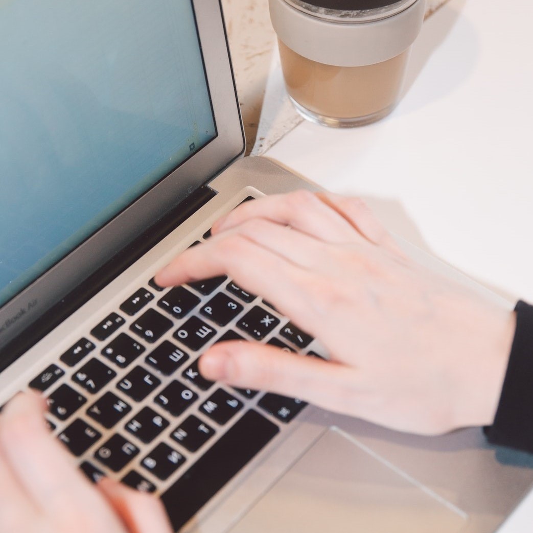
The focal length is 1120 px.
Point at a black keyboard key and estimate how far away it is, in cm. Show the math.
Position in the image: (216, 466)
Endpoints: (168, 515), (266, 418)
Span in the image = √((266 - 168)² + (515 - 418)²) = 138 px
Physical span ≈ 6.4 cm
Depth = focal length · physical span / span in the image = 1120 · 6.4 / 138 = 51.9 cm
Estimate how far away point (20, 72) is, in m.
0.49
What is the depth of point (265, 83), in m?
0.70
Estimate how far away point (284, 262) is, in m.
0.54
